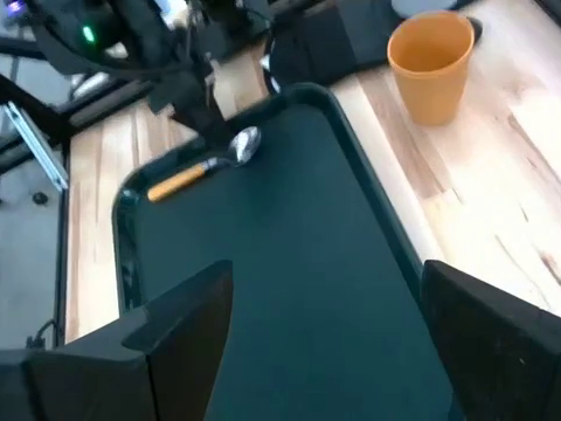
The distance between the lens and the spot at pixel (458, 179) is 41.5 cm.
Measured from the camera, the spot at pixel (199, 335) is 7.7 cm away.
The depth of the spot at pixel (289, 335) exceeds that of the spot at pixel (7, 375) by 38.3 cm.
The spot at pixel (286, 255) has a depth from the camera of 45.7 cm.
